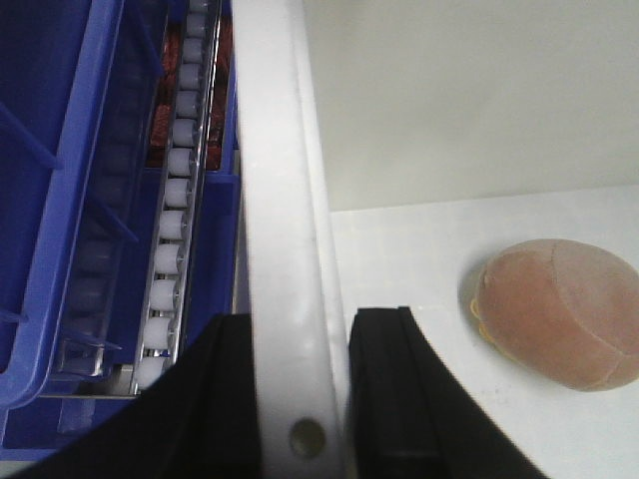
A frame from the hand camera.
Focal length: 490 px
Q1. From where this photo was taken, how far away is pixel <582, 347>? Use millimeters. Digits only.
A1. 256

Q2. Estimate how far from the lens pixel <616, 31> is. Use millimeters. Digits only.
A2. 205

Q3. Guess how far pixel <92, 130> is from the lens. Use millimeters. Digits only.
A3. 334

Q4. At what distance from the camera does pixel <609, 436> appear? Use millimeters. Digits only.
A4. 297

